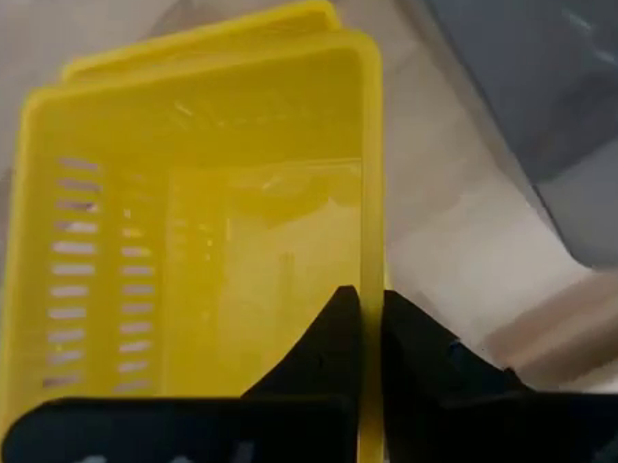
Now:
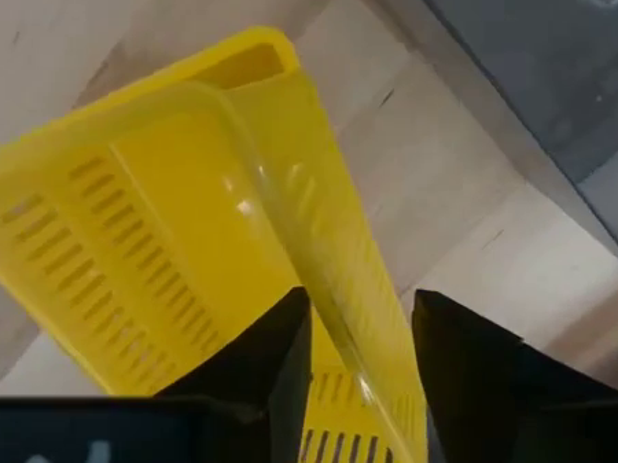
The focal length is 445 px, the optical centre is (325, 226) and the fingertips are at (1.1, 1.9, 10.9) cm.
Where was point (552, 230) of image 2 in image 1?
[516, 218]
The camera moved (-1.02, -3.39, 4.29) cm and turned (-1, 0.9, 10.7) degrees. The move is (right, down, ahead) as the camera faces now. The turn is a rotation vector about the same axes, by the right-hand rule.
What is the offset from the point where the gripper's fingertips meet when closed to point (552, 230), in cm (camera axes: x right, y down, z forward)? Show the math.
In image 1: (516, 218)
Lens distortion: small
With the camera's turn undone = (516, 218) rotated by (1, -0.9, -10.7) degrees = (503, 176)
Disparity in y = 176 - 230 = -54 px
Pixels from centre = 176 - 226 = -50 px
Depth = (focal length × move down - pixels from centre × move ahead) / disparity = (445 × (-3.39) - (-50) × 4.29) / (-54) = (-1508.55 - (-214.5)) / (-54) = -1294.05 / (-54) = 24.0 cm
Right of the camera = (x - centre x) × depth / focal length = (552 - 325) × 24.0 / 445 = 12.2 cm
Down from the camera = (y - centre y) × depth / focal length = (230 - 226) × 24.0 / 445 = 0.2 cm
From the fingertips = (right, down, depth) - fingertips = (12.2, 0.2, 24.0) - (1.1, 1.9, 10.9) = (11.1, -1.7, 13.1) cm
Between the fingers? no
